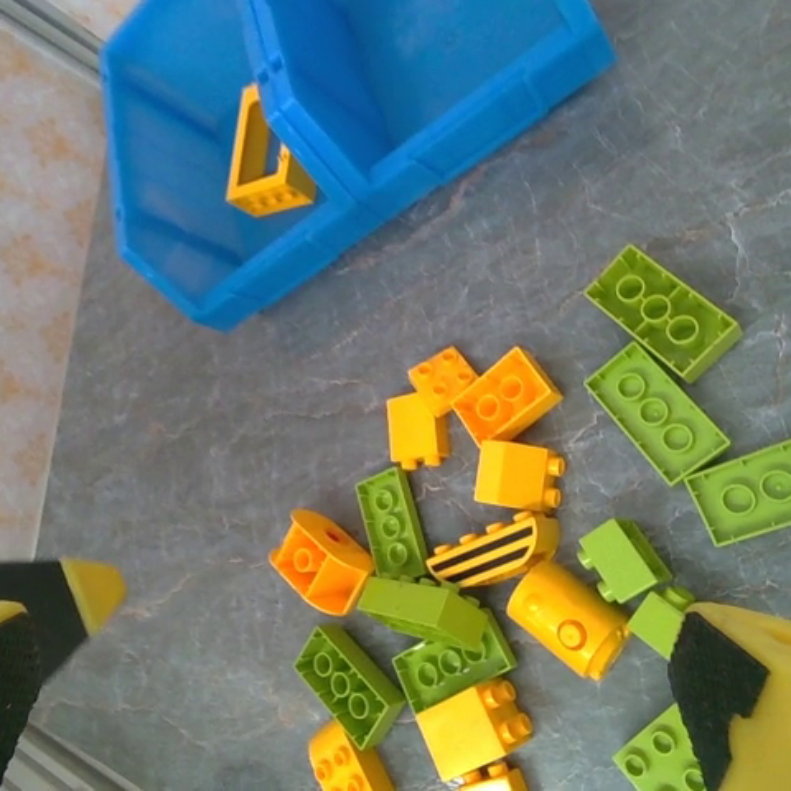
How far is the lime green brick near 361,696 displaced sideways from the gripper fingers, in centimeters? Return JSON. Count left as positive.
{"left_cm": -0.5}

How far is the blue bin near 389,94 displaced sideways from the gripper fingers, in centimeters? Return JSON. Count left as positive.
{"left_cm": -2.7}

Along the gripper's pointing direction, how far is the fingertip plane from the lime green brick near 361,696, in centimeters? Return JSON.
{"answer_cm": 17.6}

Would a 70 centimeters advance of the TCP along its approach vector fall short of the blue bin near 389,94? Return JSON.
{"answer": false}

